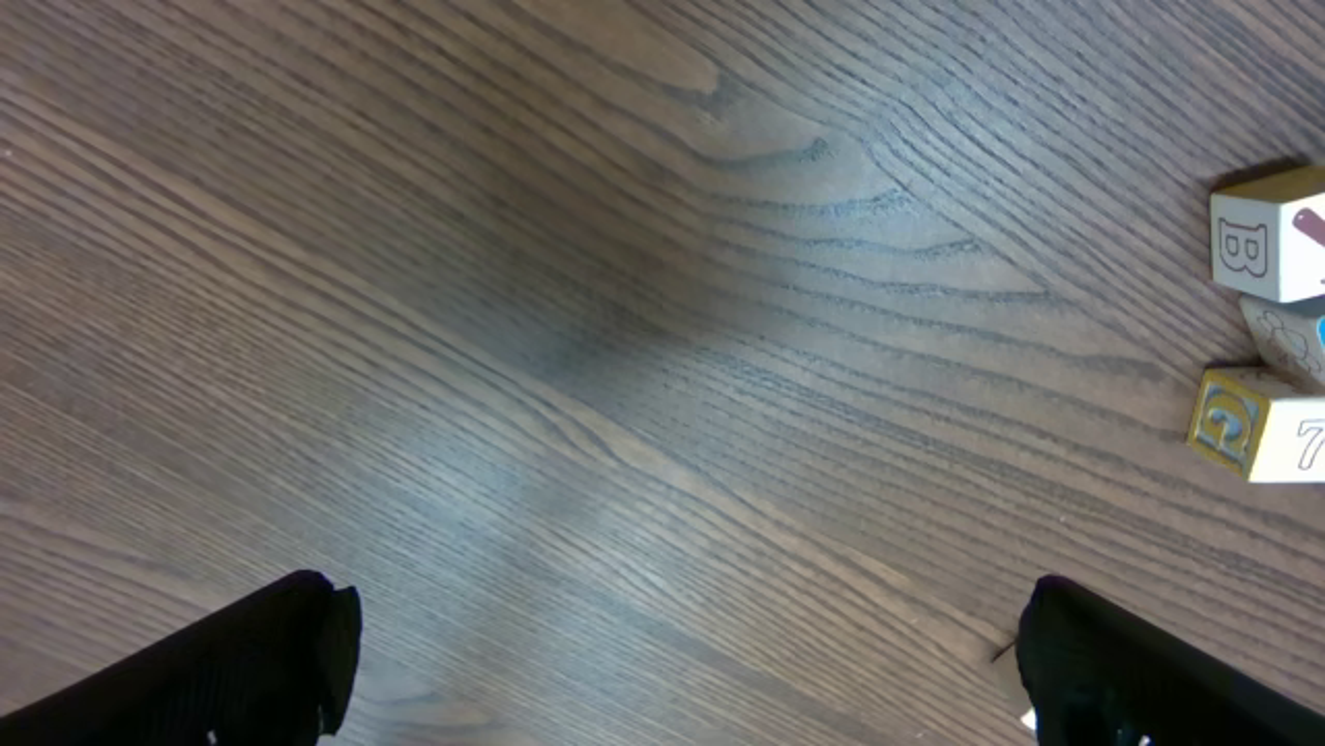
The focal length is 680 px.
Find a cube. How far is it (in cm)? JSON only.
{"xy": [1268, 214], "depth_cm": 19.3}
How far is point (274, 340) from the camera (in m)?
0.247
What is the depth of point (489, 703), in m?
0.307
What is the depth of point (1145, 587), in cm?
27.0
